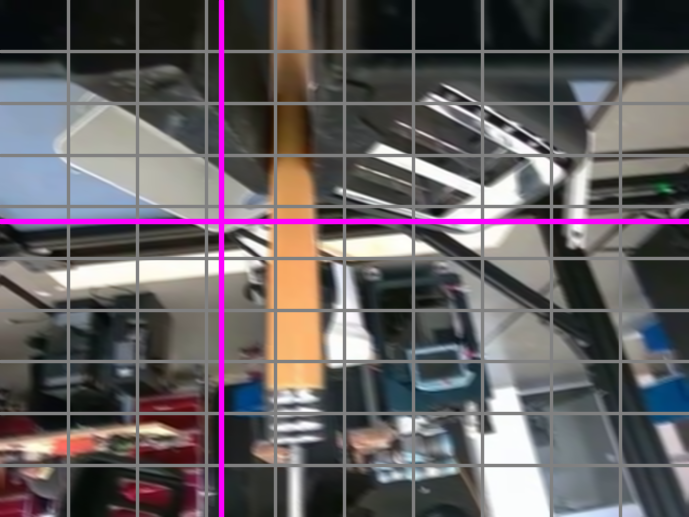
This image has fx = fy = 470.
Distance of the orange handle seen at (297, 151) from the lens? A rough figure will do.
0.1 m.
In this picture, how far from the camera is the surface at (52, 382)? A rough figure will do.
2.5 m.
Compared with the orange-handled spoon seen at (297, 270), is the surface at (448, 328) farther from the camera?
Yes.
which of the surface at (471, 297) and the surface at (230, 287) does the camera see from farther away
The surface at (471, 297).
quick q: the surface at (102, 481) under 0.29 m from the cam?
Yes.
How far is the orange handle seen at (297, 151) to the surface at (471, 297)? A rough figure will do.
3.2 m.
